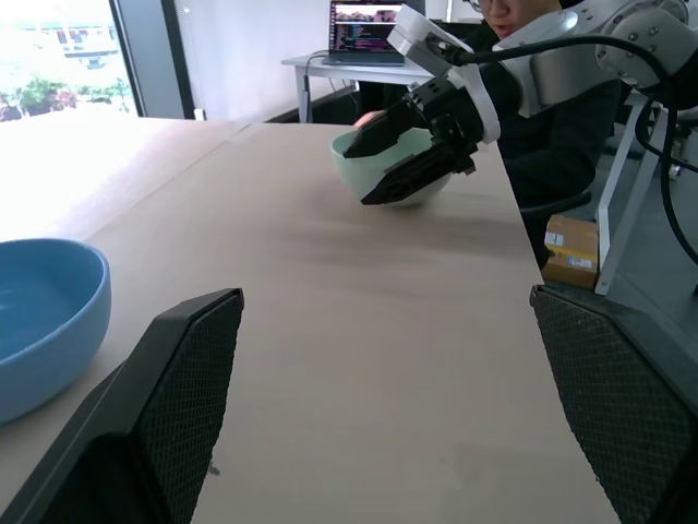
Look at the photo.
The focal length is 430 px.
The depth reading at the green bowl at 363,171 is 38.9 cm.
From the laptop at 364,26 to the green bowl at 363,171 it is 99.4 cm.
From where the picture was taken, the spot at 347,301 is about 28.7 cm away.
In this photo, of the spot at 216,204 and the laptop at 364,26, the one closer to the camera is the spot at 216,204.
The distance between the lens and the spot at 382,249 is 34.3 cm.
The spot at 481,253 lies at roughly 33.3 cm from the camera.
